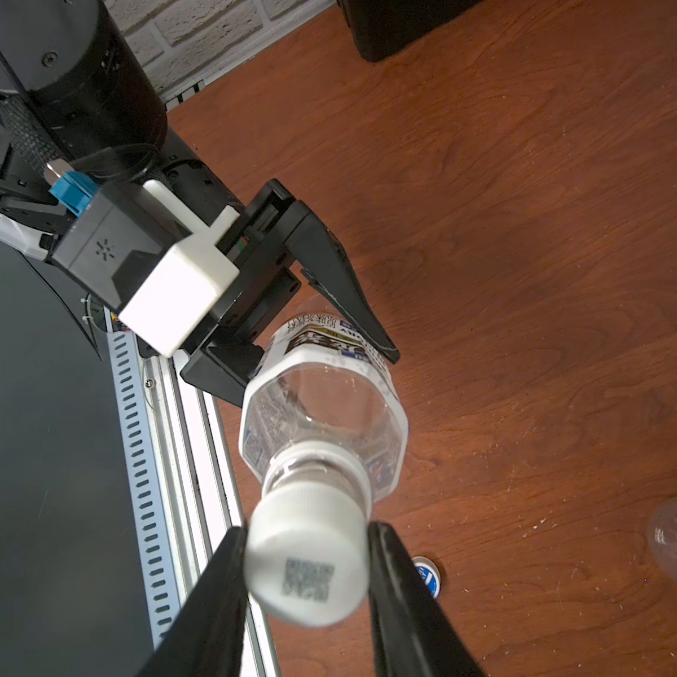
> Would the white cap seen at (x=306, y=551) need a longer hook than the squarish bottle seen at (x=310, y=363) to pull it in to the camera? Format: JSON
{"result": "no"}
> If a fog effect that thickens with distance were added to this image, which of the squarish bottle seen at (x=310, y=363) or the white cap seen at (x=306, y=551) would look more washed out? Format: JSON
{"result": "the squarish bottle"}
